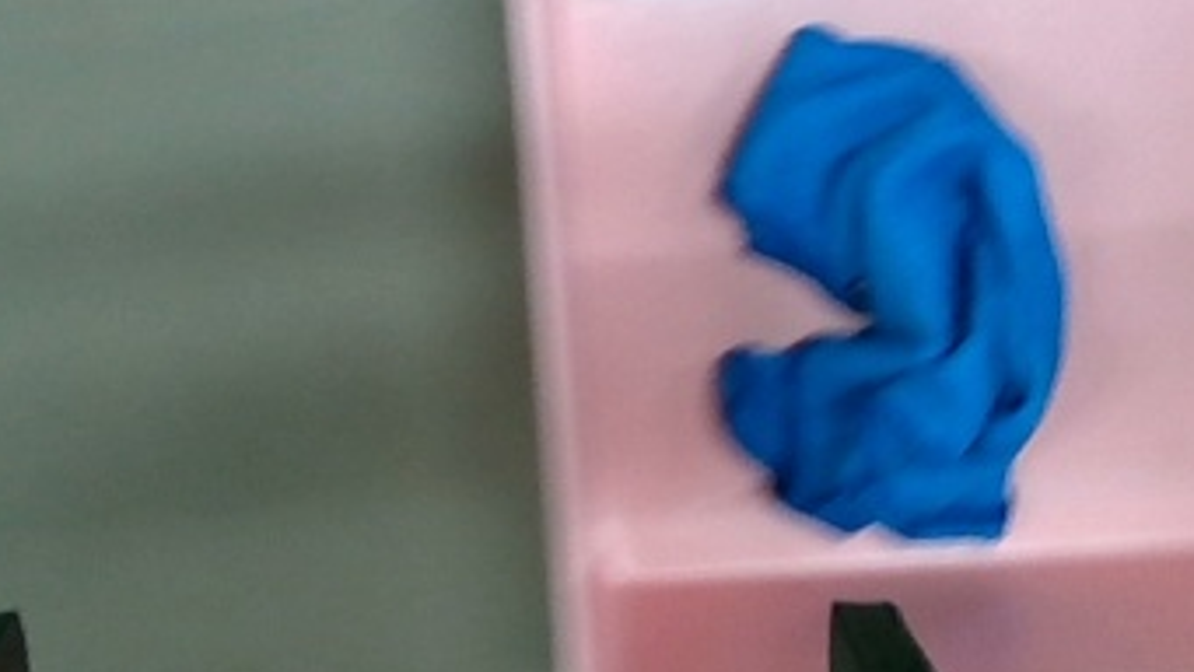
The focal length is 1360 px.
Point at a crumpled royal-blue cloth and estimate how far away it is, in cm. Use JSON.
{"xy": [901, 288], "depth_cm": 41.8}
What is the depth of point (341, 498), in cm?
48.0
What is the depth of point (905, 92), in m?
0.43
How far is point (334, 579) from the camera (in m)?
0.48
